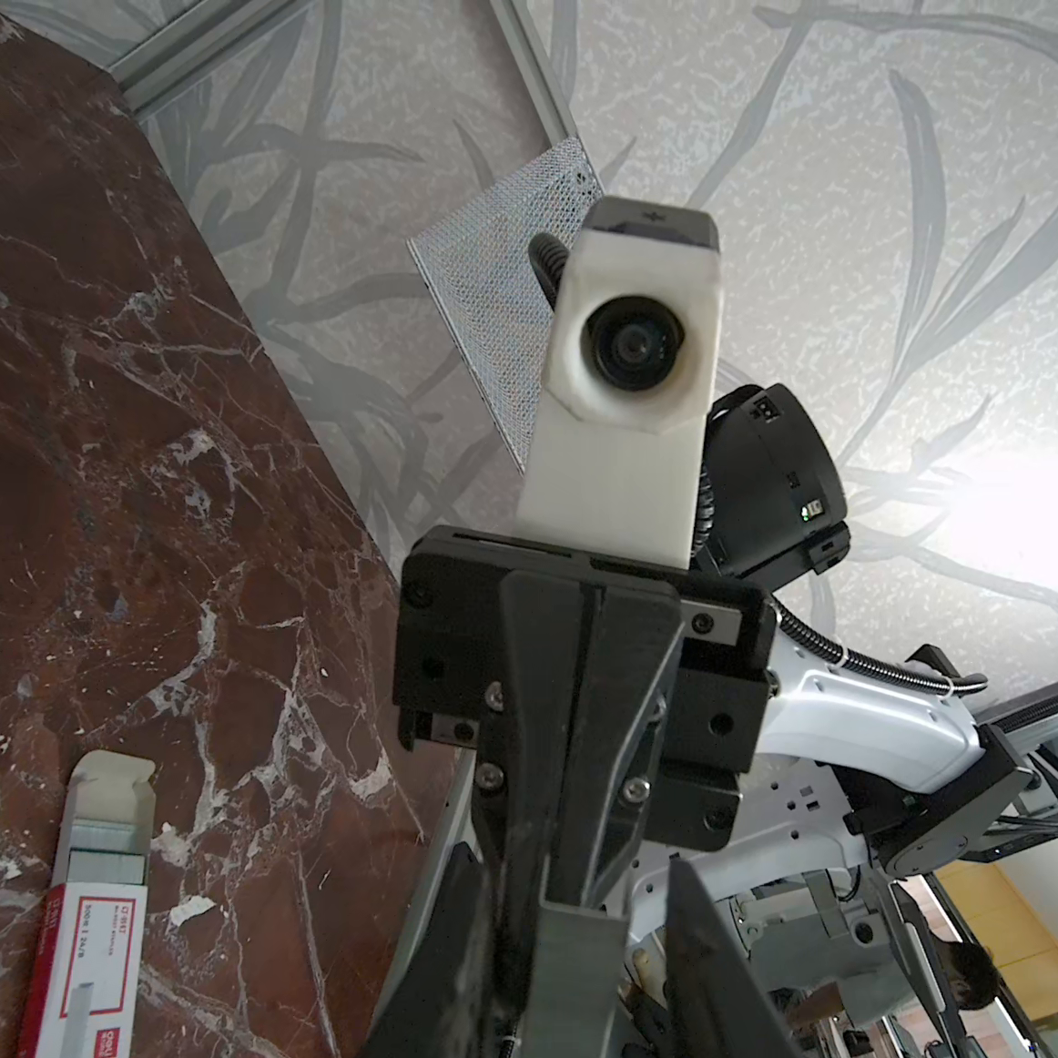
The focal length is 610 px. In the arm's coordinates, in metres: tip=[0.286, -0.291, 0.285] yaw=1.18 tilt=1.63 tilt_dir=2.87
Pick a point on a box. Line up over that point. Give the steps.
Box: pixel (74, 1044)
Where the gripper would land: (572, 899)
Error right in the image ~ 0.067 m, ignoring height (the point only appears left of the landing spot because of the viewpoint)
Error up in the image ~ 0.102 m, ignoring height (the point only appears below the landing spot because of the viewpoint)
Image right, in the arm's axes = (cos(yaw), sin(yaw)) = (cos(1.18), sin(1.18)) = (0.381, 0.925)
Image up, in the arm's axes = (-sin(yaw), cos(yaw)) = (-0.925, 0.381)
Move = error right * image right + error up * image up = 0.067 * (0.381, 0.925) + 0.102 * (-0.925, 0.381) = (-0.069, 0.101) m
New position = tip + move = (0.286, -0.291) + (-0.069, 0.101) = (0.217, -0.190) m
Length of the move = sqrt((-0.069)**2 + 0.101**2) = 0.122 m
Lined up already (within 0.02 m)? 0.122 >= 0.02, so no
